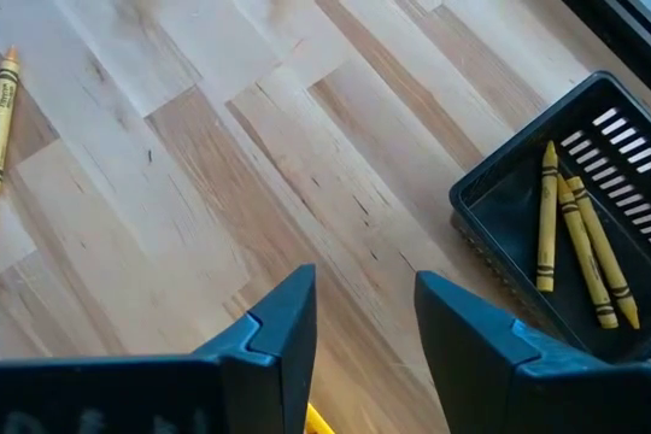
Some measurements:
What is the lateral distance, with direction, from the gripper tips to the black tray at (573, 241) in mm? Roughly is fine.

Right: 127 mm.

fingertips to the black tray at (573, 241), forward component along the gripper's pointing direction only in mm? Roughly is fine.

115 mm.

